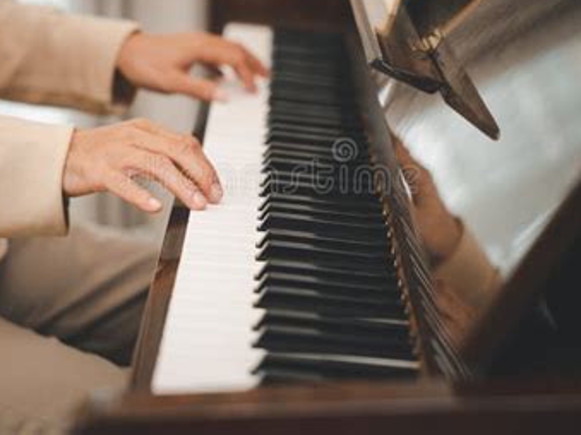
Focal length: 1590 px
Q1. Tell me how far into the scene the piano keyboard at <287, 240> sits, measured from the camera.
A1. I'd say 233 cm.

